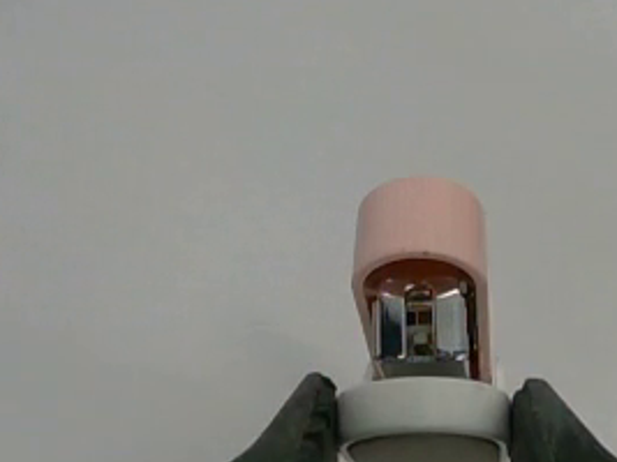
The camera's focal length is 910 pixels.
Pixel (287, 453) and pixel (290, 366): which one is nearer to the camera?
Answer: pixel (287, 453)
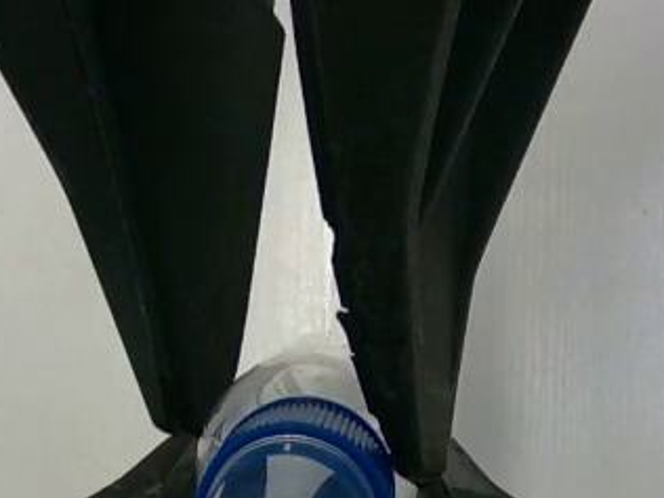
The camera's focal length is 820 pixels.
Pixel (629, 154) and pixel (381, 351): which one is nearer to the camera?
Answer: pixel (381, 351)
